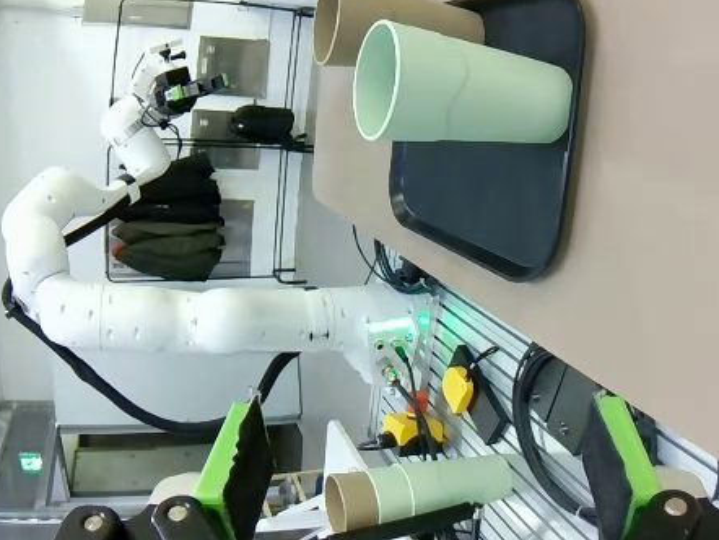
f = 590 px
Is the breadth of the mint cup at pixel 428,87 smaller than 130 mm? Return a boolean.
true

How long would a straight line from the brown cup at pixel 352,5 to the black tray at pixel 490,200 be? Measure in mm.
225 mm

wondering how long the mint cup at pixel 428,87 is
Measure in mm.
171 mm

